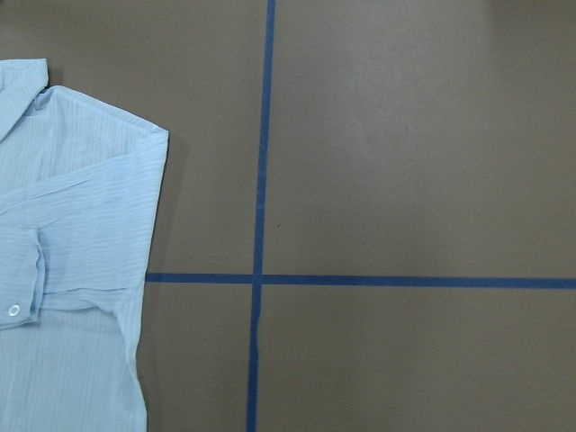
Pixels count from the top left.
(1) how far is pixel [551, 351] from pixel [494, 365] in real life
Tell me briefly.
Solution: Close to 2.0 inches.
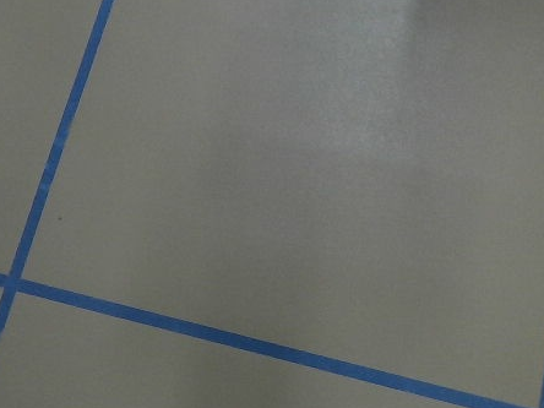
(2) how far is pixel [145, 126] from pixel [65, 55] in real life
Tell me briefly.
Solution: Close to 3.7 inches.
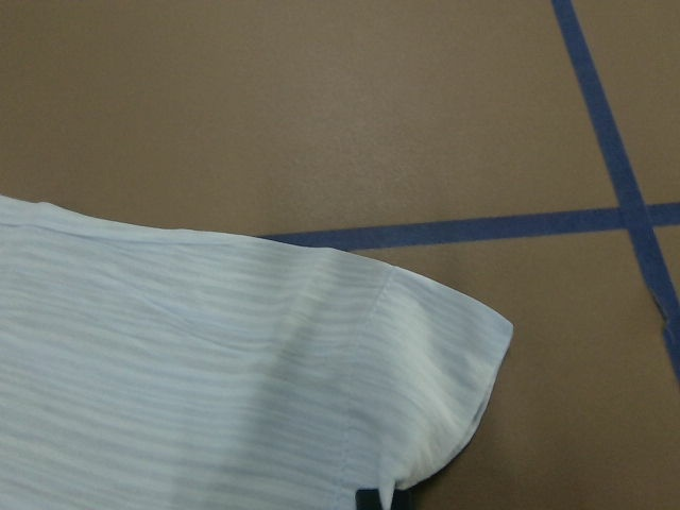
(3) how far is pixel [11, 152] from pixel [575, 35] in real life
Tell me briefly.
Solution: Close to 11.0 inches.
